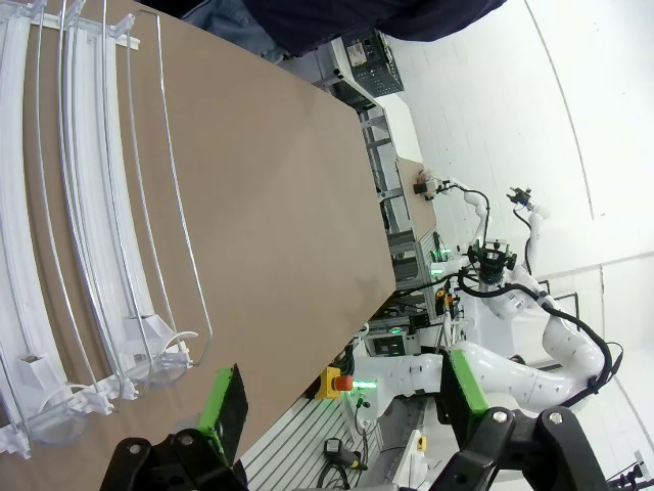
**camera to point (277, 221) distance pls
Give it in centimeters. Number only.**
59.3

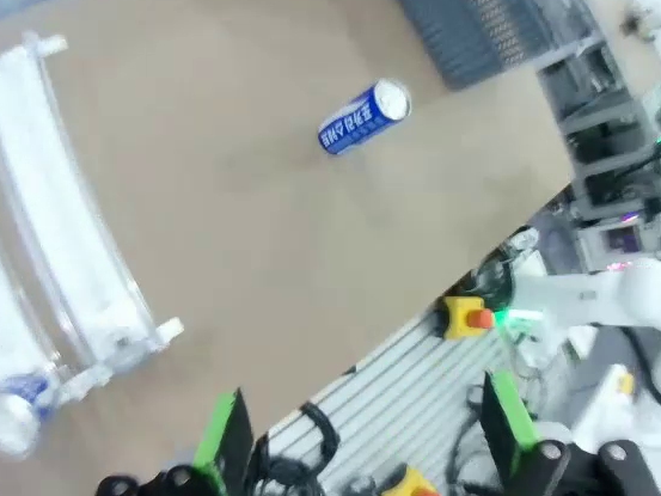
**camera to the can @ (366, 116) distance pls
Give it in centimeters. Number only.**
47.1

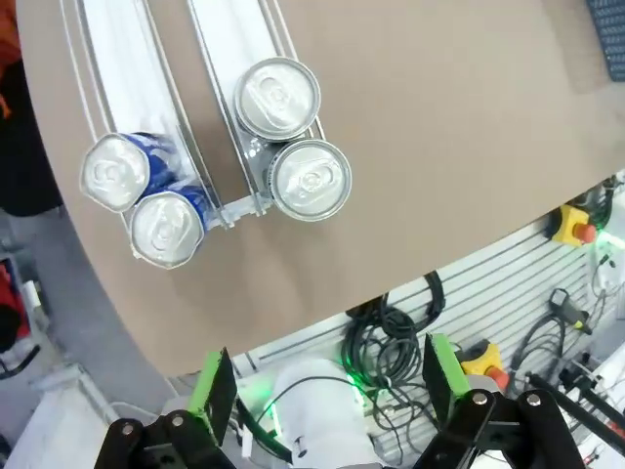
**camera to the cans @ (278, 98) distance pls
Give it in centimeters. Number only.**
21.3

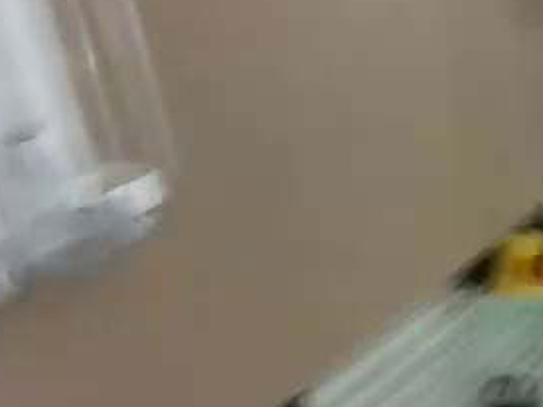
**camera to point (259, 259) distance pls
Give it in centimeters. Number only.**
42.5

